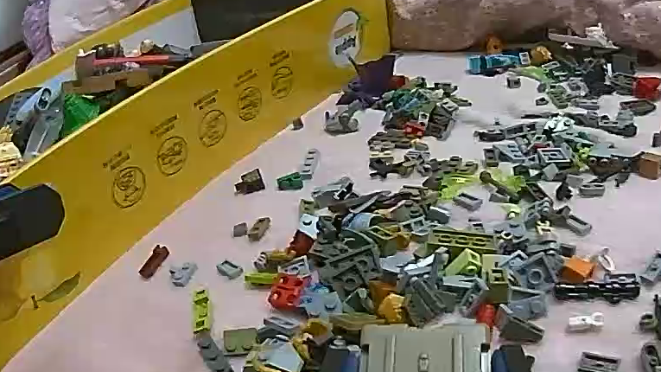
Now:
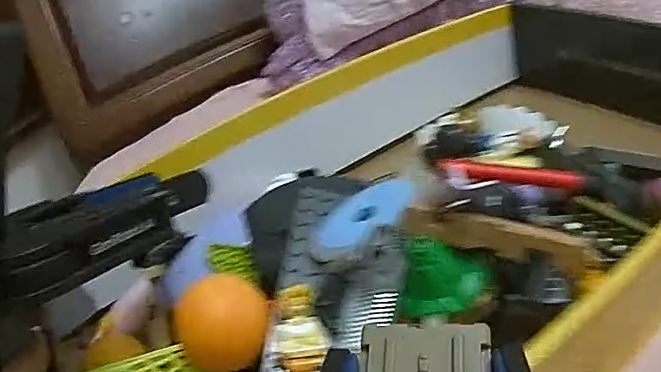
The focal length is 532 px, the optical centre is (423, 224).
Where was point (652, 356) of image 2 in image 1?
[239, 163]
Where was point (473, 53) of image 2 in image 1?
[163, 31]
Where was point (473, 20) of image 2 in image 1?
[161, 6]
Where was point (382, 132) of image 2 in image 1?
hidden
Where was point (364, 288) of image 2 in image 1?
[39, 126]
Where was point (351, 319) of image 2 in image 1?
[31, 141]
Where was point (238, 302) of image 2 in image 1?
out of view
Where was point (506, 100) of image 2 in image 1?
hidden
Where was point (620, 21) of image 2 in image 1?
out of view
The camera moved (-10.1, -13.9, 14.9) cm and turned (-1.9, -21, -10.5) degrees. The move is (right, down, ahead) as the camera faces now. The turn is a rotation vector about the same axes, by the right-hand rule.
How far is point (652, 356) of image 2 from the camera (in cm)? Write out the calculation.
In image 1: (239, 163)
Lens distortion: too large to triangulate
Depth by eye ≈ 25.2 cm
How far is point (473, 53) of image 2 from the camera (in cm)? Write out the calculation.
In image 1: (163, 31)
Lens distortion: too large to triangulate
Depth by eye ≈ 52.2 cm
